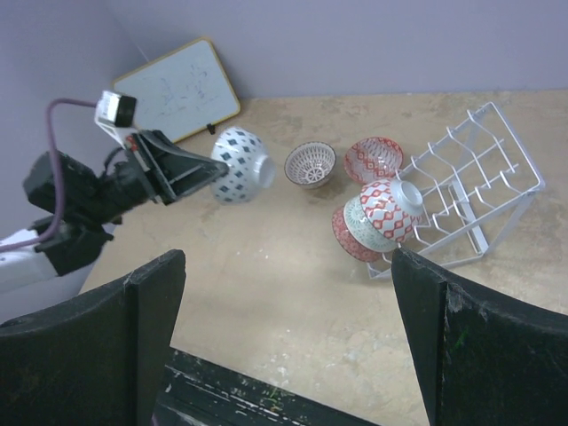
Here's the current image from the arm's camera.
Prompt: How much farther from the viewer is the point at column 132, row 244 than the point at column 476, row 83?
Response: 5.4 inches

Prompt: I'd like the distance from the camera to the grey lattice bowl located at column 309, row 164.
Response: 31.4 inches

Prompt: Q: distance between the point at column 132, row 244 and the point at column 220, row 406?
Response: 18.9 inches

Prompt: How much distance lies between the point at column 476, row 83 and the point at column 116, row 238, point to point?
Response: 37.7 inches

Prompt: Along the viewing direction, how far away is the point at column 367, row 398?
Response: 21.6 inches

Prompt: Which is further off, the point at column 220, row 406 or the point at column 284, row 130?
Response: the point at column 284, row 130

